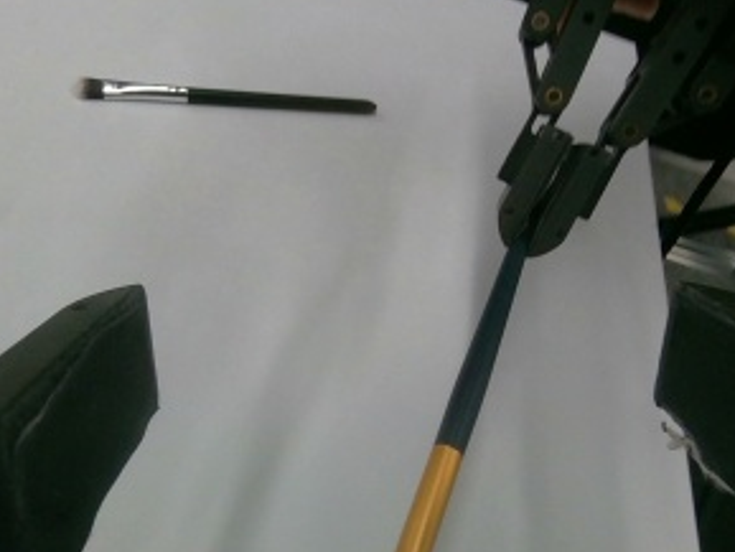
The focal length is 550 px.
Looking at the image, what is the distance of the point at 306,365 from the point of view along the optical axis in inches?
8.41

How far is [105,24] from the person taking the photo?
0.302m

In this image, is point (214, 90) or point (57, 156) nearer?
point (57, 156)

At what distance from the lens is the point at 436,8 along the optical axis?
0.400 meters

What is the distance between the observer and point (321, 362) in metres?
0.216

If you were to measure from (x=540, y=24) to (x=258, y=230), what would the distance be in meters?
0.140

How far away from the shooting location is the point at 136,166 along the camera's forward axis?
0.249 meters

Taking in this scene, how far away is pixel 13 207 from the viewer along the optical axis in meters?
0.220

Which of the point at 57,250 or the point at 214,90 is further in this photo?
the point at 214,90

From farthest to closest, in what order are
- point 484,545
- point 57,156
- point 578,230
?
point 578,230 > point 57,156 > point 484,545

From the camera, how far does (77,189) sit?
0.767 ft

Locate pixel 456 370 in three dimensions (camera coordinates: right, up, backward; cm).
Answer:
(3.7, -3.9, -23.0)

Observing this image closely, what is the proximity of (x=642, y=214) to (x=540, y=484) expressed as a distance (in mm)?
185

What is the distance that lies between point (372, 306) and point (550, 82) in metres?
0.114

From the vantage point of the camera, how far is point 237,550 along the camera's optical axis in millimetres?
170

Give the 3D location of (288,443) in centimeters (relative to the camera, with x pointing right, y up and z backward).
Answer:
(-2.8, -5.9, -19.4)

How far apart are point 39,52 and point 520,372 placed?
0.284m

